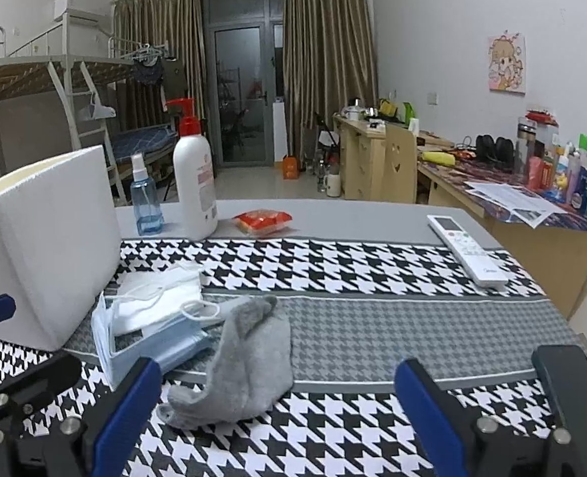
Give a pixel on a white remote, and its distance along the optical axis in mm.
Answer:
[467,248], 362 mm

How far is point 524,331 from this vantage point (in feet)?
0.803

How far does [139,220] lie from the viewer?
0.437 meters

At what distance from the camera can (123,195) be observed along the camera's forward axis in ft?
6.839

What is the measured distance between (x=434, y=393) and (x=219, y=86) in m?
4.205

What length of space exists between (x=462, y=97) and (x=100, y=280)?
1.963 m

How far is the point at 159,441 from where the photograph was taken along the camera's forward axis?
15.7 cm

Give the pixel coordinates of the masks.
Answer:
[157,325]

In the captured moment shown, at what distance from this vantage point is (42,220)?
20.6 centimetres

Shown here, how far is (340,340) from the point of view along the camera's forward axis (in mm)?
250

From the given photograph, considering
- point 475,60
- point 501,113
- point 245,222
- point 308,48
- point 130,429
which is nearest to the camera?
point 130,429

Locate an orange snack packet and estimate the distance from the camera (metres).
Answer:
(263, 222), 0.417 metres

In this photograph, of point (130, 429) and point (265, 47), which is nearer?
point (130, 429)

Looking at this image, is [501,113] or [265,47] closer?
[501,113]

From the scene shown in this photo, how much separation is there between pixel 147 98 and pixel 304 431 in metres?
4.282

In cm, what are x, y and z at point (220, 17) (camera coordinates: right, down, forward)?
(-89.2, -294.8, 316.6)

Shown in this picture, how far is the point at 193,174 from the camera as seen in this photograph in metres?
0.382

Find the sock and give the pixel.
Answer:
[247, 365]

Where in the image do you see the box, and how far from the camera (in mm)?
[37,245], 199 mm

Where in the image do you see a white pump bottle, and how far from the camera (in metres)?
(195, 186), 0.389 metres

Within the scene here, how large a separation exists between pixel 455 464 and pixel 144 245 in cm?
45.2

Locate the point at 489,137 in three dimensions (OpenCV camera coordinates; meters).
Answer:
(0.815, -0.448, 1.042)

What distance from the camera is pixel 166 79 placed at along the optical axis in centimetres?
297.1
